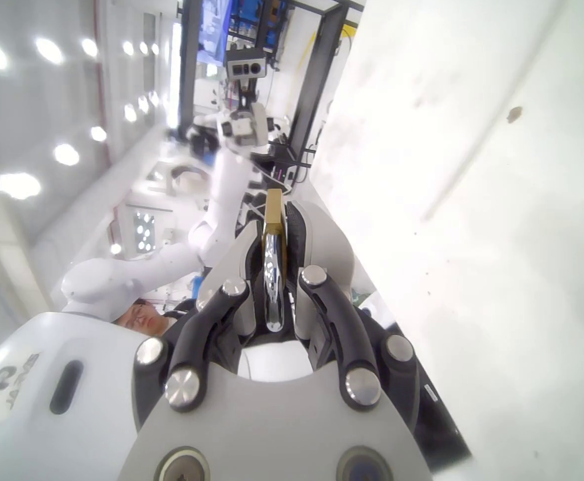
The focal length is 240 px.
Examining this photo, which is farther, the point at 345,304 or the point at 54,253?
the point at 54,253

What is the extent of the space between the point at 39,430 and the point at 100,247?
5.18 meters

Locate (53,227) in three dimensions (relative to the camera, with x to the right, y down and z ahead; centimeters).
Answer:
(-398.7, -20.9, 361.8)

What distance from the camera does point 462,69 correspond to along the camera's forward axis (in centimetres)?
23.7

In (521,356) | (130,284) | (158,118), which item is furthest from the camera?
(158,118)

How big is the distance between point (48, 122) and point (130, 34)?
2.31m

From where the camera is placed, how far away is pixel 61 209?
376.4 centimetres

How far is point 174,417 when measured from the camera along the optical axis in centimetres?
5.4

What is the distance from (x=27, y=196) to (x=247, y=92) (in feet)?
15.53

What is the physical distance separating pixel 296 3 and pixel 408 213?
5.130 ft

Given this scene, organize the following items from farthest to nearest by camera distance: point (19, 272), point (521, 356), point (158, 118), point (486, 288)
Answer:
point (158, 118)
point (19, 272)
point (486, 288)
point (521, 356)

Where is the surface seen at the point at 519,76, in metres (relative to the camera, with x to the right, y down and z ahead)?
(0.195, -0.139, 0.186)

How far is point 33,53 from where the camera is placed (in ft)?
8.37

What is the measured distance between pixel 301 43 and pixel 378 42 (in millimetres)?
3406

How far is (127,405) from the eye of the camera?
32.0 centimetres

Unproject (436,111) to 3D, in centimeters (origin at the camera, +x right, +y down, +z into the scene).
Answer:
(16.9, -14.9, 26.8)

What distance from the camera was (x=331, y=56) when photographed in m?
1.13

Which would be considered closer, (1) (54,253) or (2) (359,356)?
(2) (359,356)

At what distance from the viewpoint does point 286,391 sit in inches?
2.35

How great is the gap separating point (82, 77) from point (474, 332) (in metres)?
5.53

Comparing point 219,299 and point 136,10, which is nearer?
point 219,299

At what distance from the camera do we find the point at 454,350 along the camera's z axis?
0.23 meters

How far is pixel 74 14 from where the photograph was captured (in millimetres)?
2847
